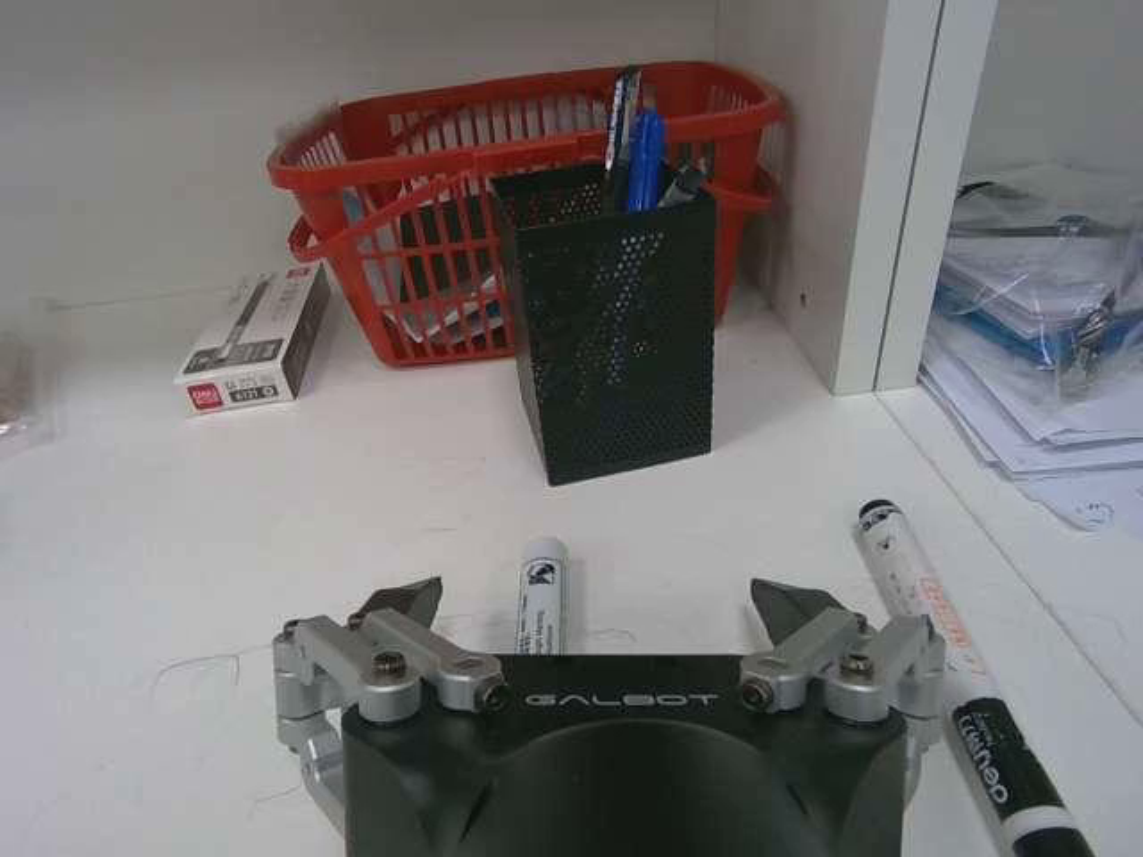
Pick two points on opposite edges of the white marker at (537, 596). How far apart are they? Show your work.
Physical span ~ 1.7 cm
Edges: (519, 595), (569, 598)
Span in pixels = sqrt((569 - 519)**2 + (598 - 595)**2) = 50 px
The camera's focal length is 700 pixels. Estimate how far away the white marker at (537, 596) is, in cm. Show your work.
Depth = focal length * physical span / span in pixels = 700 * 1.7 / 50 = 23.8 cm
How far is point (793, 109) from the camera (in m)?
0.329
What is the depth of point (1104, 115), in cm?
48.9
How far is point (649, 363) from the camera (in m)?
0.264
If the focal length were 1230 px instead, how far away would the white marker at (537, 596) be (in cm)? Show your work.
Depth = focal length * physical span / span in pixels = 1230 * 1.7 / 50 = 41.8 cm
